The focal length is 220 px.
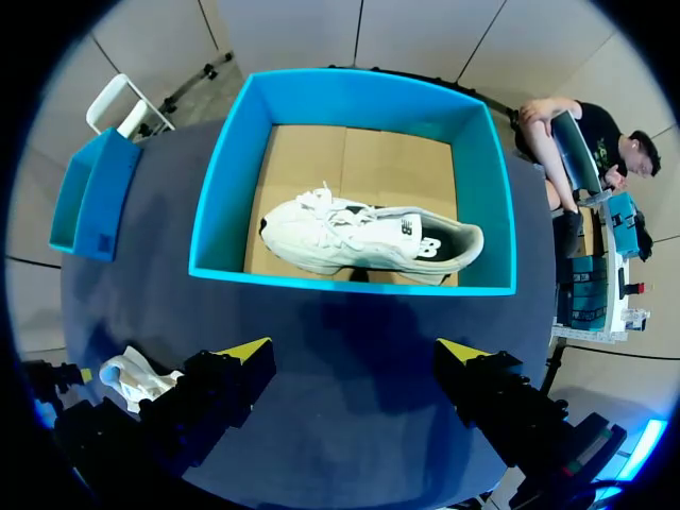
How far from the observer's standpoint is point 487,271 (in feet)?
0.901

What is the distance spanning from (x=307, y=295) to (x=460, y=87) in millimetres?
1997

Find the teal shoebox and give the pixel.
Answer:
(351,282)

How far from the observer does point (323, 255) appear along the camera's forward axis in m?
0.267

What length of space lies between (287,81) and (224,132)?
0.129 m

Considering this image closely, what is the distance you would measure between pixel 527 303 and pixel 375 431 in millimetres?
399

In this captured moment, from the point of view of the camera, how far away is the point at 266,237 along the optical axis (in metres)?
0.279

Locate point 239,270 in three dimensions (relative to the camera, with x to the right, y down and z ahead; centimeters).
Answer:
(-17.7, 1.4, 31.3)

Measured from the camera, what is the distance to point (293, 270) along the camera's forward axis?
333 mm

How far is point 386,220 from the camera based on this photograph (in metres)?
0.252

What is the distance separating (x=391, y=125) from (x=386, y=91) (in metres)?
0.088

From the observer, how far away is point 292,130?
1.163 ft

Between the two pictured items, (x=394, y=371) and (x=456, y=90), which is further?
(x=456, y=90)

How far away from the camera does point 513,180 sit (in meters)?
0.396

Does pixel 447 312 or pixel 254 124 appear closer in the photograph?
pixel 254 124

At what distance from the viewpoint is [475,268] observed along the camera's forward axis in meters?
0.306

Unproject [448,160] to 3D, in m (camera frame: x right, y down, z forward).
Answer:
(0.183, -0.195, 0.376)

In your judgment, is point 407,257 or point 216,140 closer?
point 407,257
